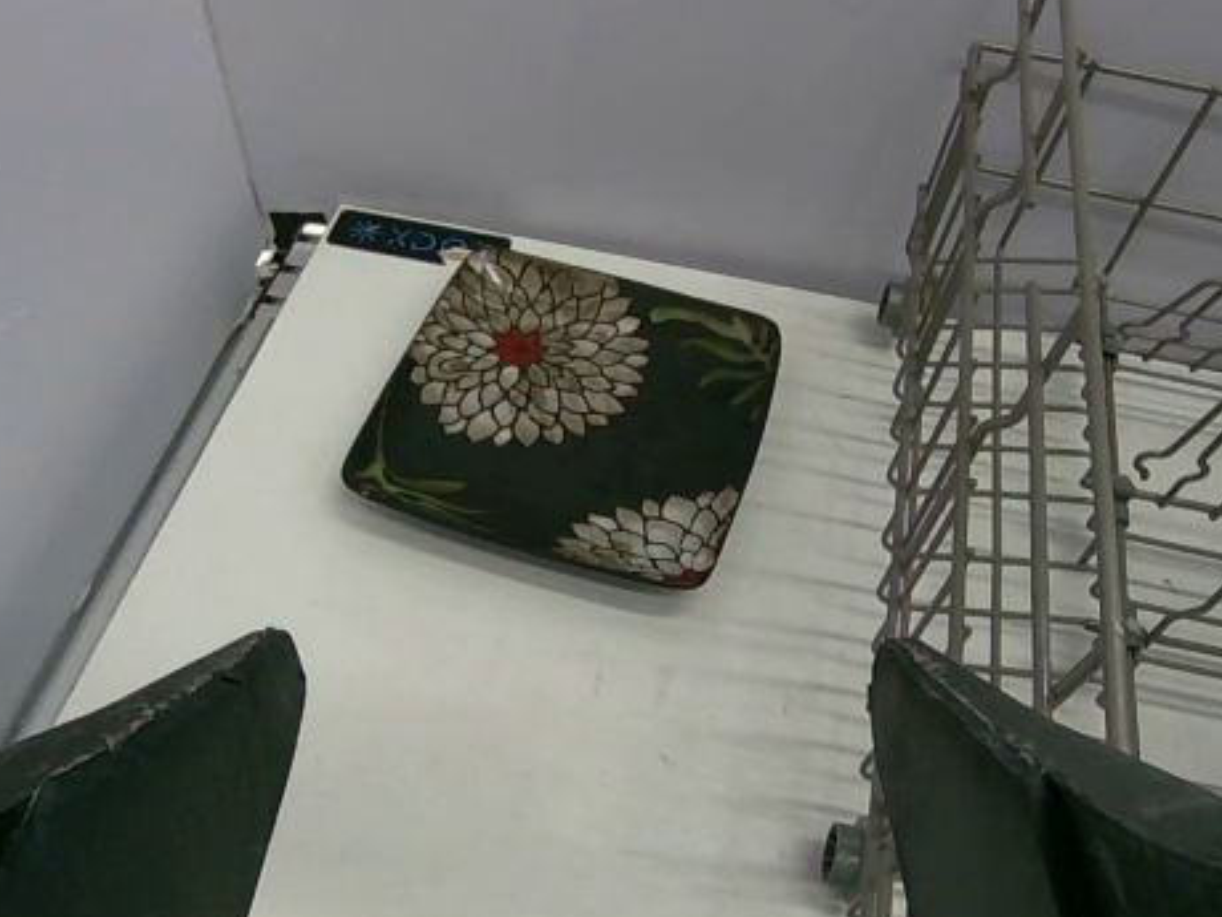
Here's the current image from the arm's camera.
the black floral square plate width, estimated: 0.194 m
camera-to-dish rack distance: 0.552 m
range to the black floral square plate: 0.560 m
